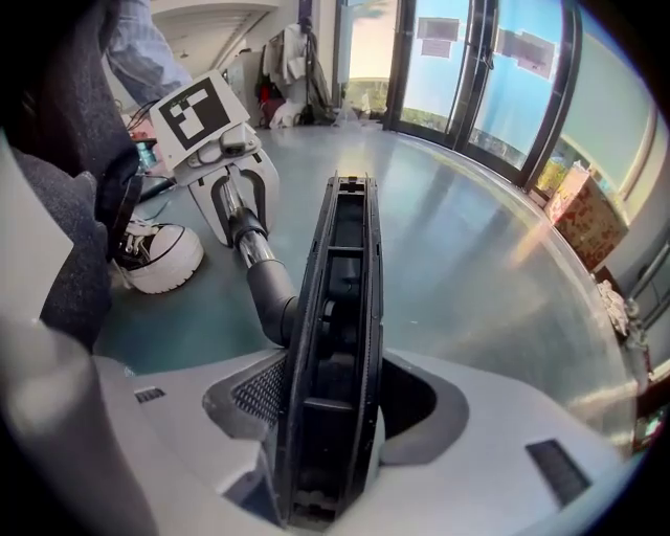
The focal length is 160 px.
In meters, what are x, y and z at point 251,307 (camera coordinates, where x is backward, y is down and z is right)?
(-0.156, 0.039, -0.087)

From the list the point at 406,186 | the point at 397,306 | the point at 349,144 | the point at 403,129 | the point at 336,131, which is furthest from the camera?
the point at 403,129

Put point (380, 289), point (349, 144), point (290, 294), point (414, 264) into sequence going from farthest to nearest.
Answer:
point (349, 144) > point (414, 264) > point (290, 294) > point (380, 289)

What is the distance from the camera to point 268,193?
18.2 cm

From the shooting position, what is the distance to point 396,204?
0.297 metres

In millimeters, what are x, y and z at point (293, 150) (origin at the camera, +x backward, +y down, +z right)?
(-566, -508, -171)

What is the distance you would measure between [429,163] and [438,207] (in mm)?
490

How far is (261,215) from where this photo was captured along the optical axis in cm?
19.4

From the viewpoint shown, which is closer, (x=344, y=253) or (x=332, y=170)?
(x=344, y=253)

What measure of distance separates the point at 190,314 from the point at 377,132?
5.975 feet

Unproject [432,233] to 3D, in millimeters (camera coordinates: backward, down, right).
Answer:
(-247, -63, 172)

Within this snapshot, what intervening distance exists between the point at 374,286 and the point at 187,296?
0.720 feet

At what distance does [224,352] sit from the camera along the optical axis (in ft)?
0.411

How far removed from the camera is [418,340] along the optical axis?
141 millimetres

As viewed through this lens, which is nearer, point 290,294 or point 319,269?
point 319,269

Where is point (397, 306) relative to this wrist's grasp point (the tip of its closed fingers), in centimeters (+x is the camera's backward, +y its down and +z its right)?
(-5.8, -1.4, 7.6)

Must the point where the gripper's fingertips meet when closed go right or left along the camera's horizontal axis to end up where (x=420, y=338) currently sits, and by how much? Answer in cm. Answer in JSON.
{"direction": "right", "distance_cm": 9.4}

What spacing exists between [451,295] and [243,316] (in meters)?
0.245

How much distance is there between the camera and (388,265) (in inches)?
7.81

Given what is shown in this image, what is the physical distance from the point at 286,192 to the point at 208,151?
201 mm

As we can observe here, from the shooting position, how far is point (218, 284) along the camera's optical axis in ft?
0.560

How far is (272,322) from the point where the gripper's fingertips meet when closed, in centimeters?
4.5

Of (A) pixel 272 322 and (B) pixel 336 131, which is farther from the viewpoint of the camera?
(B) pixel 336 131

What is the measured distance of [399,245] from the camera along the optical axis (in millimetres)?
222

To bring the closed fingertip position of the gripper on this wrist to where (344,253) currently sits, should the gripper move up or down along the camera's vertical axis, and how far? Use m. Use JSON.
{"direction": "up", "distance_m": 0.065}

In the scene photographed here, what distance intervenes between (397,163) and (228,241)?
61.0 centimetres

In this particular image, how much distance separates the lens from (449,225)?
269mm
